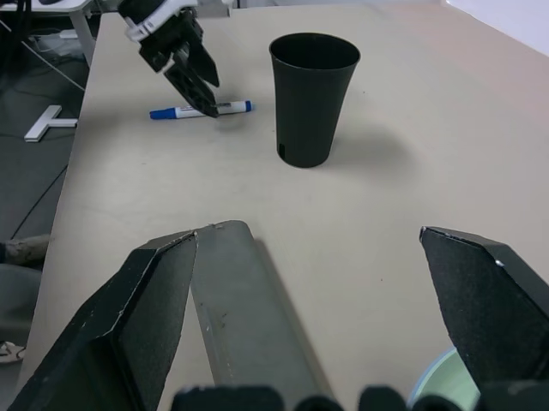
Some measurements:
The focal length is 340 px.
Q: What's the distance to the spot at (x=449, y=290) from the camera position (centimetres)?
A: Depth: 8.6cm.
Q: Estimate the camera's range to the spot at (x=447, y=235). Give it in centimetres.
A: It's roughly 8.9cm from the lens.
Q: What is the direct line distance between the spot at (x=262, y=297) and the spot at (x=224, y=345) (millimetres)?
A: Just about 40mm.
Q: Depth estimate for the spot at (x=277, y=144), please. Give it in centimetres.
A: The spot at (x=277, y=144) sits about 35.6cm away.
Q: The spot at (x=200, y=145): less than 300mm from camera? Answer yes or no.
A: No.
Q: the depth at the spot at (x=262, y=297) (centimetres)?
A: Looks like 22.9cm.
